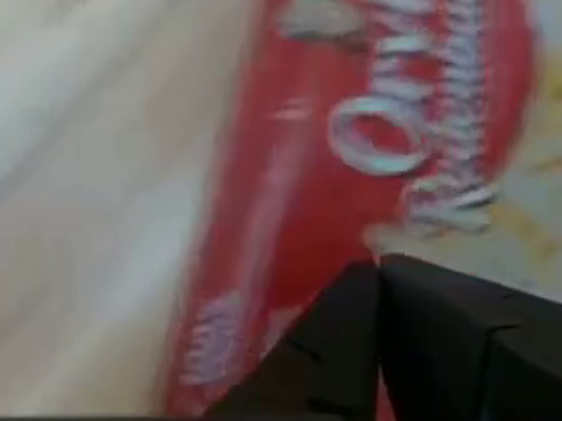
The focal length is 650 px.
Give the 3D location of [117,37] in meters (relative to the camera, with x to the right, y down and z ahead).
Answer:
(-0.034, -0.037, 0.138)

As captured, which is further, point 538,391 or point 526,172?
point 526,172

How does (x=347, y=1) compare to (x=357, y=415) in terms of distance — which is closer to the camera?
(x=357, y=415)

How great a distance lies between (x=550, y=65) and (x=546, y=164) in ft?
0.071

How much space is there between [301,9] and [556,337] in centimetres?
8.7

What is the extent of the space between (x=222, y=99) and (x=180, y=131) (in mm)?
11

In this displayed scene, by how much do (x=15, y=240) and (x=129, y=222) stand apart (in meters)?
0.024

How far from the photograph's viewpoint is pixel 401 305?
0.087 meters

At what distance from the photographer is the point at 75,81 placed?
13.7 cm

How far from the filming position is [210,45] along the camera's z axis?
13.7 cm

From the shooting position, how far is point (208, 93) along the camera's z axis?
0.136 meters

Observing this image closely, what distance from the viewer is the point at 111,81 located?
13.7 cm

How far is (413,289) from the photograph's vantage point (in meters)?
0.089

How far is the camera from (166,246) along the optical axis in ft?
0.439

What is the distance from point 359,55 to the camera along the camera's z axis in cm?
13.1

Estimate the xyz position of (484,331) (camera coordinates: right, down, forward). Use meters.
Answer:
(0.022, 0.013, 0.070)

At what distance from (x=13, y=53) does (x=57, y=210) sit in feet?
0.115

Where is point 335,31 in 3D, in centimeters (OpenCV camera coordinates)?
(1.1, -3.6, 13.0)

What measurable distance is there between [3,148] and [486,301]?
0.103 metres

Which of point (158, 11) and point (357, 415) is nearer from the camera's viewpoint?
point (357, 415)

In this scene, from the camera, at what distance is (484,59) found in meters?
0.135
